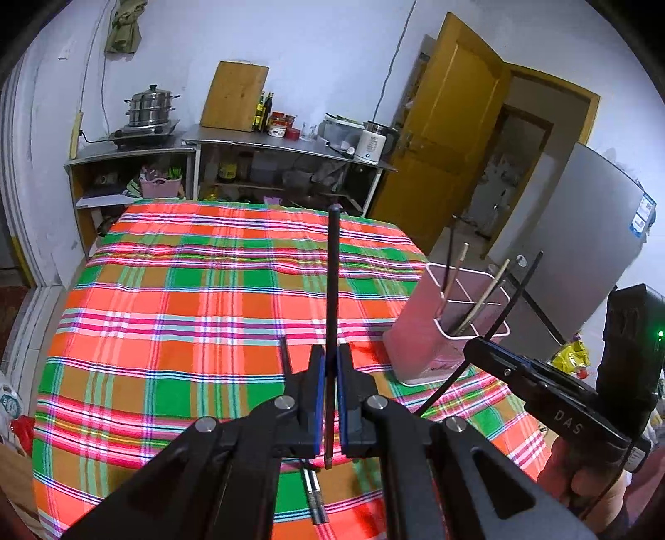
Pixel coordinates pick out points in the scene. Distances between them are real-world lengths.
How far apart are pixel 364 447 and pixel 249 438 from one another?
1.36 inches

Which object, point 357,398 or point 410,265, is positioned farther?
point 410,265

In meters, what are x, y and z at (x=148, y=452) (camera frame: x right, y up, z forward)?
(-0.177, -0.165, 0.163)

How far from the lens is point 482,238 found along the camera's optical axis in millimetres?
3396

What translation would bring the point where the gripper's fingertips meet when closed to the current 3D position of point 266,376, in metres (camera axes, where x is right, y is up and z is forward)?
(-0.072, -0.071, 0.150)

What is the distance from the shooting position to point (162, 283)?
320mm

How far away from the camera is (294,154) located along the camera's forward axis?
145.0 cm

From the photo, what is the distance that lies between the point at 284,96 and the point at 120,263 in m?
1.460

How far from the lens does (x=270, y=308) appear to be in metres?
0.356

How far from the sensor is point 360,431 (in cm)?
7.0

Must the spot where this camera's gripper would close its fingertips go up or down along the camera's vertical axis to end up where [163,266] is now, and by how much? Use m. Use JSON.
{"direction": "up", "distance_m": 0.066}

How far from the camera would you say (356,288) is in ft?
1.458

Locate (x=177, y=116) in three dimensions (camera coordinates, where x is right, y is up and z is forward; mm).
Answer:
(-901, 1014, 1077)

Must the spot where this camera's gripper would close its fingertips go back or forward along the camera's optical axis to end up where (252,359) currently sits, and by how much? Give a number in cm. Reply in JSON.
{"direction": "forward", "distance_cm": 15.9}

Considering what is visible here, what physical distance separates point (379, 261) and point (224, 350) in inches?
14.12

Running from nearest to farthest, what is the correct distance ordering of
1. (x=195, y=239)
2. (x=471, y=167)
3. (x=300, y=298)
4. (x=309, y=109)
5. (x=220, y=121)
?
(x=300, y=298)
(x=195, y=239)
(x=220, y=121)
(x=309, y=109)
(x=471, y=167)

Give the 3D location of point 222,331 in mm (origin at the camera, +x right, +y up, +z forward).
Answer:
(-134, -58, 302)

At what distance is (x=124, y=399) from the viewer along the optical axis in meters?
0.191

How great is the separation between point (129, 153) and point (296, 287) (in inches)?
42.79

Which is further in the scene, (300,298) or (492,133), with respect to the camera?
(492,133)

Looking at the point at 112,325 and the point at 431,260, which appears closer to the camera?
the point at 112,325

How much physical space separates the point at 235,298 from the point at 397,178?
149.9 cm

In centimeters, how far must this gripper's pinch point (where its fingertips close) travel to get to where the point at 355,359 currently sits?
21.6

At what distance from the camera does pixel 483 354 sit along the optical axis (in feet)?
0.486

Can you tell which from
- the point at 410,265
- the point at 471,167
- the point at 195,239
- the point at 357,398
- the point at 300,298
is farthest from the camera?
the point at 471,167

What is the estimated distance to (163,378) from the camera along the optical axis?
0.229 m

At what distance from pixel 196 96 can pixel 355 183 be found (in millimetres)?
1213
